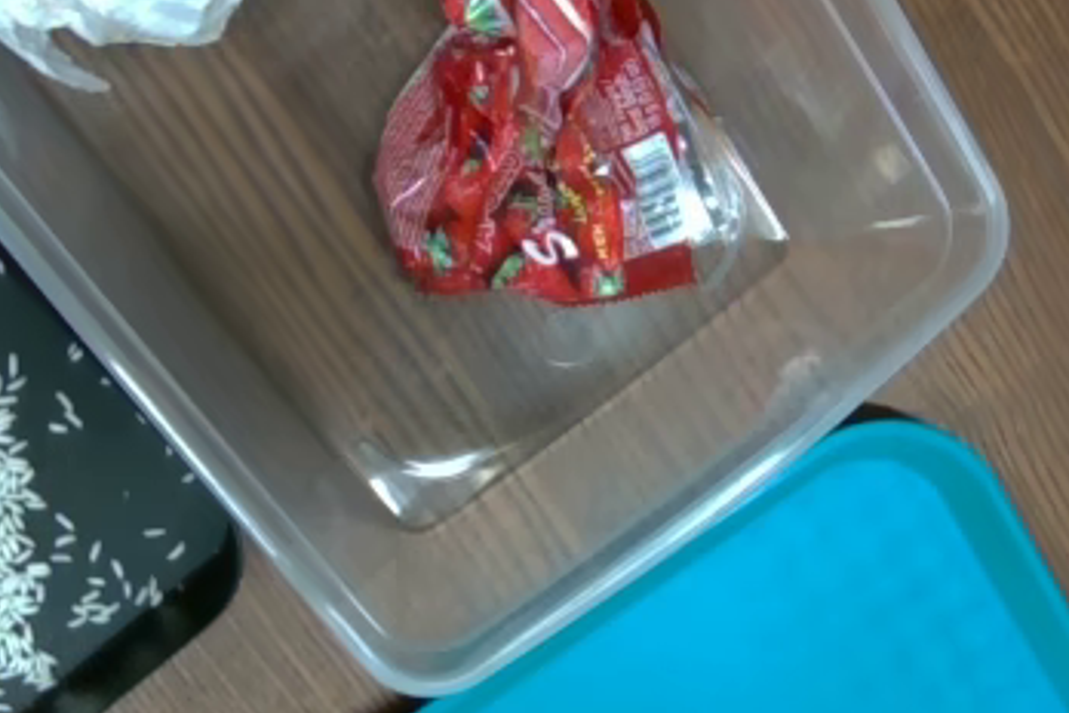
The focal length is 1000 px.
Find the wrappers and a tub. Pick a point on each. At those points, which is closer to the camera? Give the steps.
Wrappers: at (542, 149), depth ≈ 28.5 cm
Tub: at (950, 158), depth ≈ 23.2 cm
Depths: 23.2 < 28.5
Answer: tub
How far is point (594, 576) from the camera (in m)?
0.234
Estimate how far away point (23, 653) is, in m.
0.303
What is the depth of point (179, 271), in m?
0.298
